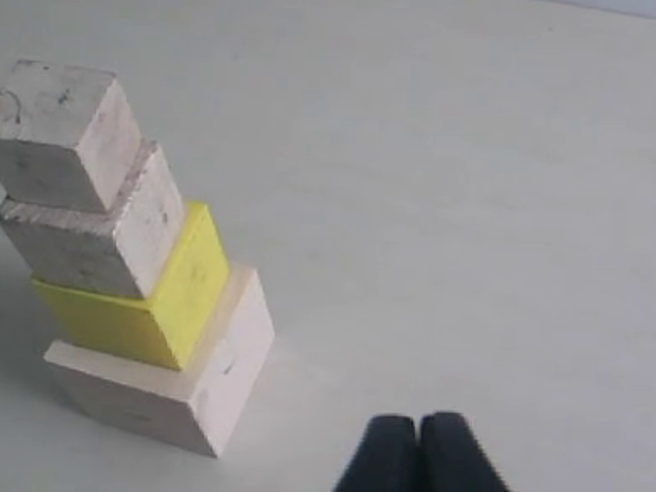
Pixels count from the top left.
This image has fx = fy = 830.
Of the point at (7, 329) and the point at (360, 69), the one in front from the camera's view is the point at (7, 329).
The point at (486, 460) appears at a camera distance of 100 mm.
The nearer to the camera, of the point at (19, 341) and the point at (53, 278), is the point at (53, 278).
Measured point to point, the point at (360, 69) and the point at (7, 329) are 307 mm apart.
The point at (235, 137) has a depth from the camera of 612 mm.
